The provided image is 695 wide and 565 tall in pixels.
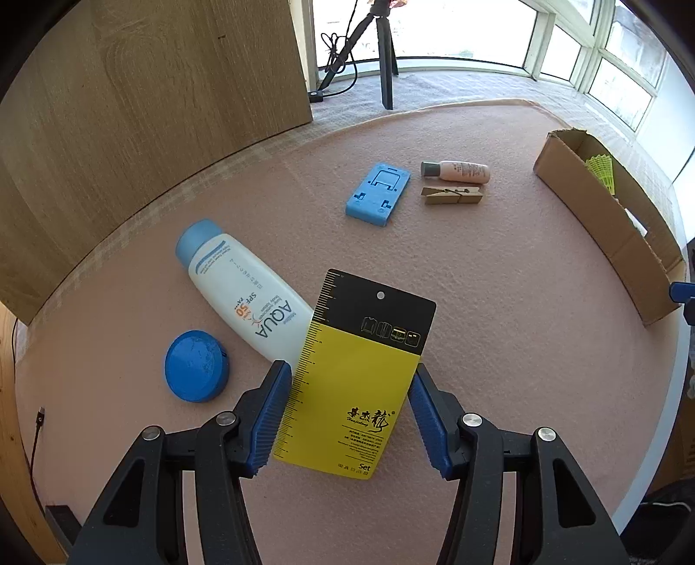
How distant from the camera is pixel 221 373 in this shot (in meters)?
0.15

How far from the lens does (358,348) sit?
0.11 m

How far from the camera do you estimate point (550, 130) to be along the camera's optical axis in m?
0.33

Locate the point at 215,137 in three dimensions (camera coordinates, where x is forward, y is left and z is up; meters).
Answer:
(0.245, 0.157, 0.186)

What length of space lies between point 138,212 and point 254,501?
1.079 ft

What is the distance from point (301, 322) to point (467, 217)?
0.17 m

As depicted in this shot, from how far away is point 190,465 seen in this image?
61 mm

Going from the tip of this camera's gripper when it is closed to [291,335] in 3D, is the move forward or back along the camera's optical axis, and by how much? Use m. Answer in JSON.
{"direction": "forward", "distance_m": 0.023}

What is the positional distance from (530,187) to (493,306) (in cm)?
18.3

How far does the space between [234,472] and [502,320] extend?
0.19 metres

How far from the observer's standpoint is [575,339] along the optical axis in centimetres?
16.7

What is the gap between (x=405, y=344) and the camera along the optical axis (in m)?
0.11

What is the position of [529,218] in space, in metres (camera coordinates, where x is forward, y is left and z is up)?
(0.222, -0.186, 0.081)

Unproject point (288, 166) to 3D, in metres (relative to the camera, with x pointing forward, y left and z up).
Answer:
(0.253, 0.064, 0.137)

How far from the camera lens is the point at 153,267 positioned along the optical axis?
0.20 meters

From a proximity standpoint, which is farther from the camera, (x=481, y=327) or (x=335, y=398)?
(x=481, y=327)

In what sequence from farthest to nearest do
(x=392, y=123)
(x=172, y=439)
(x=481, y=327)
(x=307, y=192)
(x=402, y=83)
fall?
(x=402, y=83) > (x=392, y=123) > (x=307, y=192) > (x=481, y=327) > (x=172, y=439)

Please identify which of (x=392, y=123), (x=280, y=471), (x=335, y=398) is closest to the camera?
(x=335, y=398)

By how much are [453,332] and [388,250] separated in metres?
0.08

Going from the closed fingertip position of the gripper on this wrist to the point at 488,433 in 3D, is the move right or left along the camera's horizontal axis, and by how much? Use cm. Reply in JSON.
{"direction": "right", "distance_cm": 4.4}

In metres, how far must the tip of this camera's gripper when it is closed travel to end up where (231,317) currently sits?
0.08

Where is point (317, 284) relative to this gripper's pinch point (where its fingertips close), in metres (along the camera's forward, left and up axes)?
(0.062, 0.023, 0.044)

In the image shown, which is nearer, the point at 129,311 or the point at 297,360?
the point at 297,360

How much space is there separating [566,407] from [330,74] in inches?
20.52

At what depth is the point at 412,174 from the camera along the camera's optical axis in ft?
0.80

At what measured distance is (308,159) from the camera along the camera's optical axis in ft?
0.84

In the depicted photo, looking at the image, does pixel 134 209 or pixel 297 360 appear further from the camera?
pixel 134 209
